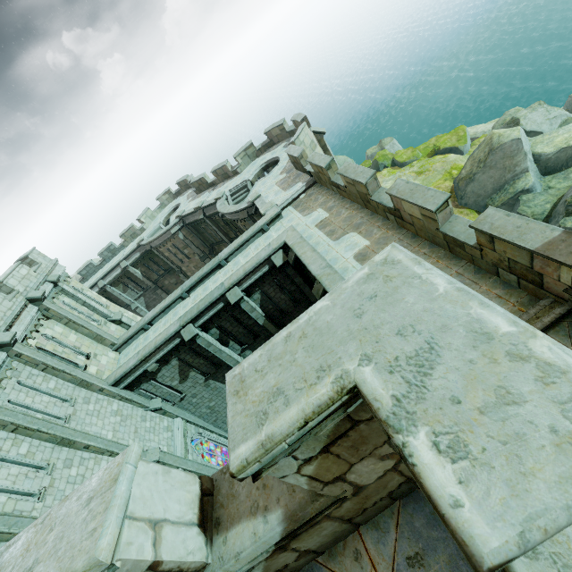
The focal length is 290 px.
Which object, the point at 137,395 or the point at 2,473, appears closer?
the point at 2,473

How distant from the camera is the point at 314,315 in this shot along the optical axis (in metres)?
1.69

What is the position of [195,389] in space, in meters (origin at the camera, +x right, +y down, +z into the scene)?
(-5.81, 6.61, 18.31)

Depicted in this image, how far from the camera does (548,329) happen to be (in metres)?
6.34

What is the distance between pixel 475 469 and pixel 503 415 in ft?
0.64

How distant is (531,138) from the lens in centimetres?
2148

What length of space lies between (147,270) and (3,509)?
27.9 m

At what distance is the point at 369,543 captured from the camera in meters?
2.12

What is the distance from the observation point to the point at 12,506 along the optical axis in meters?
9.77

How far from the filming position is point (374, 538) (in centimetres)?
213

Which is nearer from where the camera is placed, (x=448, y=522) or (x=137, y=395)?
(x=448, y=522)

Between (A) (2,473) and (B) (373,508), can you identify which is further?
(A) (2,473)

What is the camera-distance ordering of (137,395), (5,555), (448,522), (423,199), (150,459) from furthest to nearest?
(137,395) > (150,459) > (423,199) > (5,555) > (448,522)

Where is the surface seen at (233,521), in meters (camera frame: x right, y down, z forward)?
(-0.36, 1.62, 1.97)

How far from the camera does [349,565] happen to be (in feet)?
6.94

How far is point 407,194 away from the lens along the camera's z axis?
9359 mm

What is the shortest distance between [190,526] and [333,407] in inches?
59.8

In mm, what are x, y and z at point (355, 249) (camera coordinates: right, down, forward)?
(2891, -1511, 11938)

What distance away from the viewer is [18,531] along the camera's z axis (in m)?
9.07

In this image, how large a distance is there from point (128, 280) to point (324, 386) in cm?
3851

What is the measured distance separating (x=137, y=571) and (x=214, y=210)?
1098 inches

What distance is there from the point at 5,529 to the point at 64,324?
10.3 meters

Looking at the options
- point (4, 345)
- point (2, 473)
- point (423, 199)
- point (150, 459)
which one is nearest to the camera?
point (423, 199)
